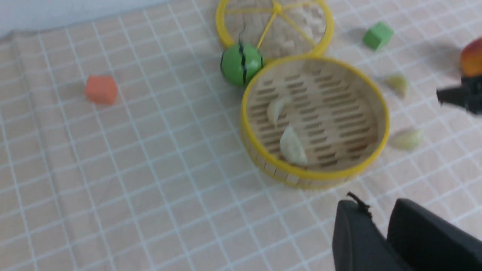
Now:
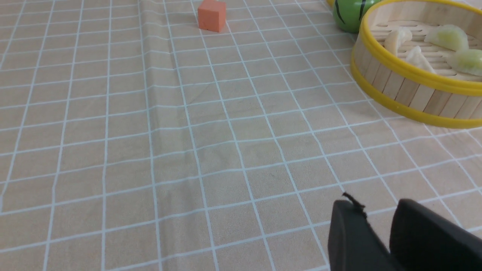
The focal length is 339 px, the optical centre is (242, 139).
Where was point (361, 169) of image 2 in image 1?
[246, 250]
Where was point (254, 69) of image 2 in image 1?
[153, 149]
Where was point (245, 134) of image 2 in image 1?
[151, 232]
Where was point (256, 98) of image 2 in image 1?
[158, 187]
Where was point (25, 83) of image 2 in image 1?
out of view
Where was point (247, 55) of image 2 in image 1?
[145, 130]
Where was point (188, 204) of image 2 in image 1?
out of view
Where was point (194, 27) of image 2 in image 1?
[87, 101]
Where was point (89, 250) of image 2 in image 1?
out of view
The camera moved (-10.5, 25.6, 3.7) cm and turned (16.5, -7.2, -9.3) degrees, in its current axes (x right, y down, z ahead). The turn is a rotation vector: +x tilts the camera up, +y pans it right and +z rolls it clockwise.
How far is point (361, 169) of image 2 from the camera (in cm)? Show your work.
Same point in image 1: (246, 250)
Lens distortion: small
Without the rotation = (246, 250) rotated by (-16.5, 7.2, 9.3) degrees = (263, 377)
Shift in y = 377 - 169 = 208 px
Pixels from centre = 377 - 139 = 238 px
Depth = (focal length × move down - pixels from centre × move ahead) / shift = (339 × 25.6 - 238 × 3.7) / 208 = (8678.4 - 880.6) / 208 = 7797.8 / 208 = 37.5 cm
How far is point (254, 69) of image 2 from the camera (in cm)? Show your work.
Same point in image 1: (153, 149)
Lens distortion: small
Without the rotation = (153, 149) rotated by (-16.5, 7.2, 9.3) degrees = (186, 237)
Shift in y = 237 - 69 = 168 px
Pixels from centre = 237 - 139 = 98 px
Depth = (focal length × move down - pixels from centre × move ahead) / shift = (339 × 25.6 - 98 × 3.7) / 168 = (8678.4 - 362.6) / 168 = 8315.8 / 168 = 49.5 cm
